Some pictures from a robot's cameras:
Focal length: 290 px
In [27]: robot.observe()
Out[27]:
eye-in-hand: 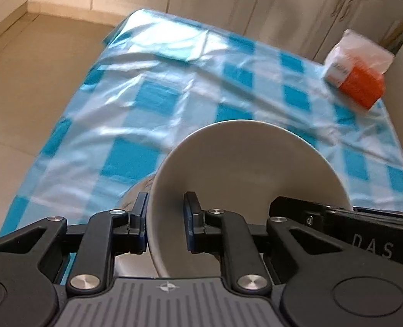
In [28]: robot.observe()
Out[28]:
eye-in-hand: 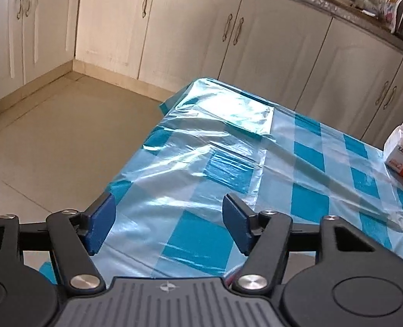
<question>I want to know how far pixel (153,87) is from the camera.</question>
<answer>Estimated at 1.300 meters.</answer>
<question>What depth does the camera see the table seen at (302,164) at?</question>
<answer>I'd say 0.352 meters.</answer>
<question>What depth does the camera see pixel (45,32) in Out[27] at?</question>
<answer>Depth: 1.104 meters.</answer>
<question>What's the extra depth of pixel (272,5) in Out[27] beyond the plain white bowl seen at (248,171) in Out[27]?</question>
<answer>Around 0.876 meters deeper.</answer>
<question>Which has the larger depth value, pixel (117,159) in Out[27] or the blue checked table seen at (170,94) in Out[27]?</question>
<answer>Farther: the blue checked table seen at (170,94) in Out[27]</answer>
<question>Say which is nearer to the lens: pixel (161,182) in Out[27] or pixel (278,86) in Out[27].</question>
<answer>Pixel (161,182) in Out[27], I think.</answer>
